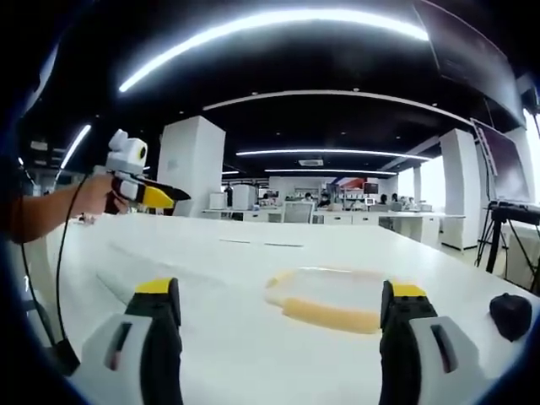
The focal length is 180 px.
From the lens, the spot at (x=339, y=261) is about 383 millimeters away.
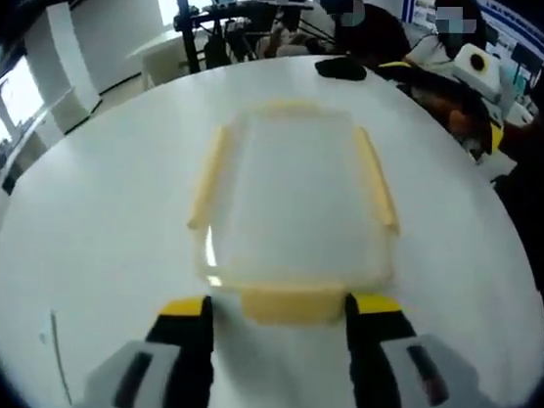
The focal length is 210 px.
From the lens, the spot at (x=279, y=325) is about 112 millimeters away.
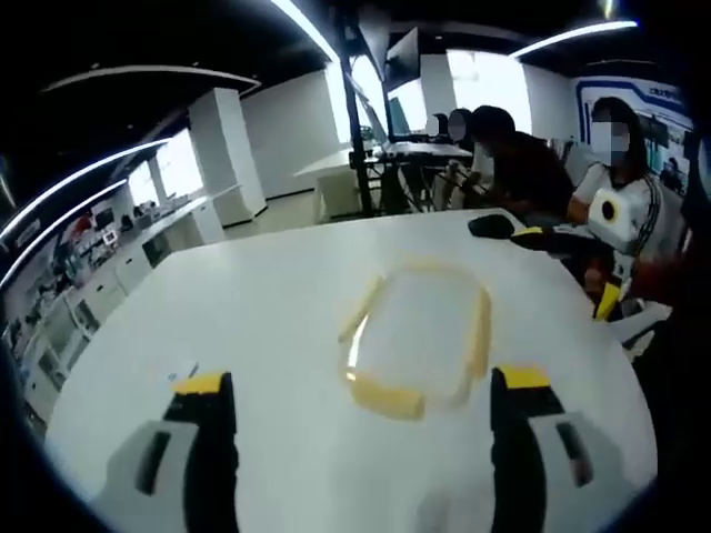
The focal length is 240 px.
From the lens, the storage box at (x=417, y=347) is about 235 millimeters away.
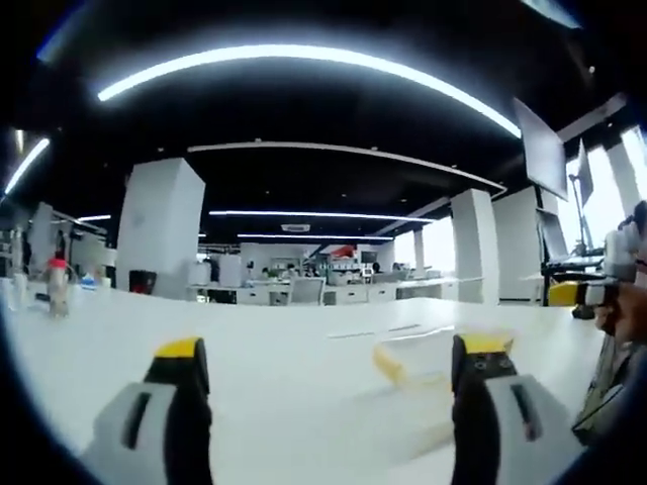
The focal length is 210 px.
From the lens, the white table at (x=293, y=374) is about 314 millimeters away.
